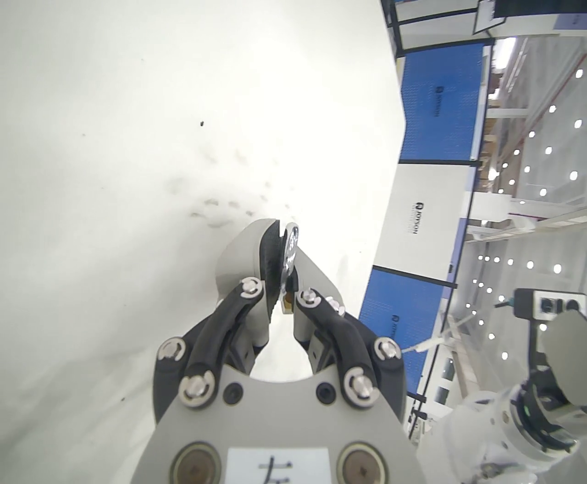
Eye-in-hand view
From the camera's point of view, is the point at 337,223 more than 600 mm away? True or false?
False
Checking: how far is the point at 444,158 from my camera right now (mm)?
2600
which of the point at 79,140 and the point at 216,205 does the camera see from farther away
point at 216,205
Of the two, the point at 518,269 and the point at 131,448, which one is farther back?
point at 518,269
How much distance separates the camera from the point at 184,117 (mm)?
92
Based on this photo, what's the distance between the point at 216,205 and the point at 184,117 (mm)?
43
